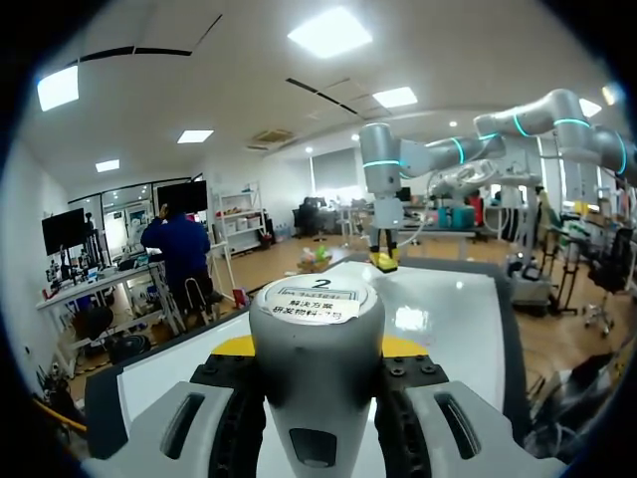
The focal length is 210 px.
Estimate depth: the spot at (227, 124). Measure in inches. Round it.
117 in
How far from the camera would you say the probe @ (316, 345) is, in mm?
62 mm
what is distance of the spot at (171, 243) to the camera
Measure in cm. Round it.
128 cm
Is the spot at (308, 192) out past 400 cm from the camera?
yes
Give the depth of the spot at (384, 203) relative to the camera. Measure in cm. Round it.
53 cm
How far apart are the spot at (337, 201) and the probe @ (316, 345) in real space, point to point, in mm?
5894 mm
